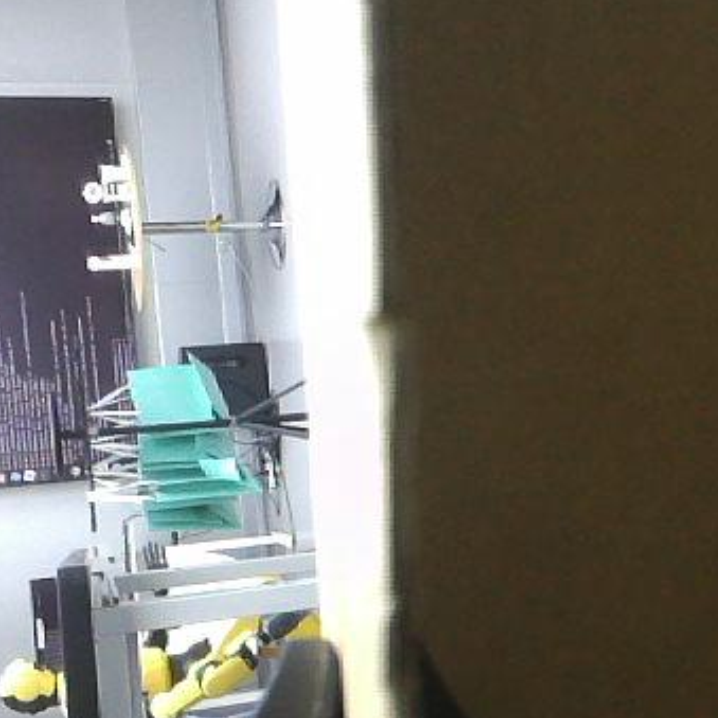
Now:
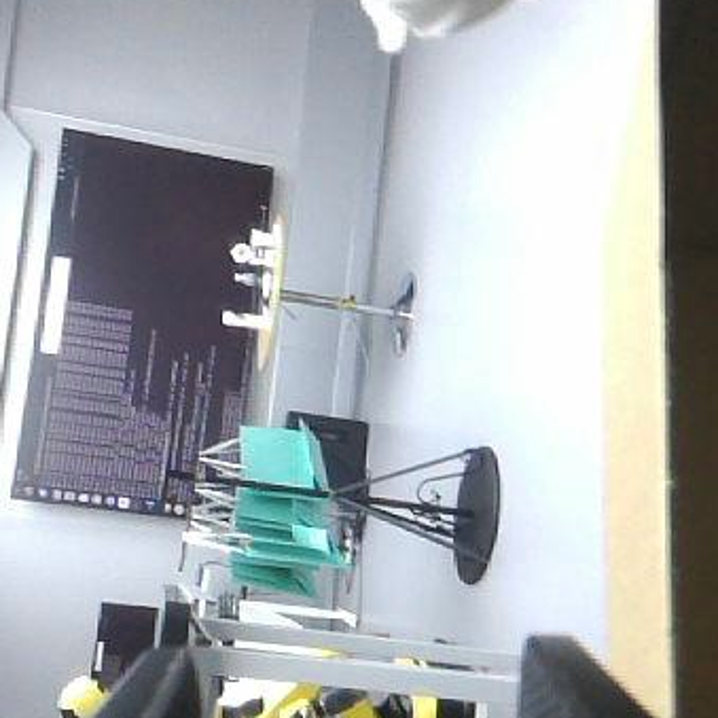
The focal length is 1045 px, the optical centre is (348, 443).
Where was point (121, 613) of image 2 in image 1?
[55, 587]
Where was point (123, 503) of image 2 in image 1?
[30, 476]
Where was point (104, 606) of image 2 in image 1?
[33, 583]
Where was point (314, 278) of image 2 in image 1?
[177, 205]
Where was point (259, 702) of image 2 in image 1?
[205, 643]
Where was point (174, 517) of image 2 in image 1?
[84, 479]
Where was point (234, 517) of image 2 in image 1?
[140, 466]
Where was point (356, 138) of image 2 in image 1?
[190, 51]
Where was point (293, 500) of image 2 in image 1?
[195, 436]
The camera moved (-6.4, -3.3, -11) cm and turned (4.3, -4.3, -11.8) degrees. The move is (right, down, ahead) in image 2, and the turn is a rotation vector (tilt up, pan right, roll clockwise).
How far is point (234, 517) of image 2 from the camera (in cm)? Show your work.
Match in image 1: (140, 466)
Lens distortion: small
Corrected for the turn = (140, 466) rotated by (-4.3, 4.3, 11.8) degrees = (211, 509)
Disparity in x = 211 - 234 = -23 px
Pixels from centre = 211 - 348 = -137 px
Depth = (focal length × move right - pixels from centre × move ahead) / disparity = (1045 × (-6.4) - (-137) × (-11)) / (-23) = (-6688 - 1507) / (-23) = -8195 / (-23) = 356.3 cm
